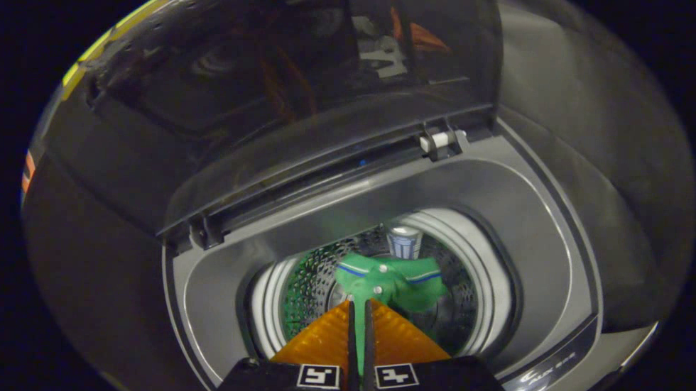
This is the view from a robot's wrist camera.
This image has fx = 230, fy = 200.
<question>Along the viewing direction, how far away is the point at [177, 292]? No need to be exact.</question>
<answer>17 centimetres</answer>
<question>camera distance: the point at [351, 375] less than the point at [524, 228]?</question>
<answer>yes</answer>
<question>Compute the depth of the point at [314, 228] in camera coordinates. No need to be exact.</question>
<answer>19 centimetres</answer>
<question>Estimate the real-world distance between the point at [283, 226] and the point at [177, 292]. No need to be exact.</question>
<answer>15 centimetres</answer>
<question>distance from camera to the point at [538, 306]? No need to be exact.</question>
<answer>11 centimetres</answer>
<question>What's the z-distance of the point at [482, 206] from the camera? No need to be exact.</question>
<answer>19 centimetres</answer>
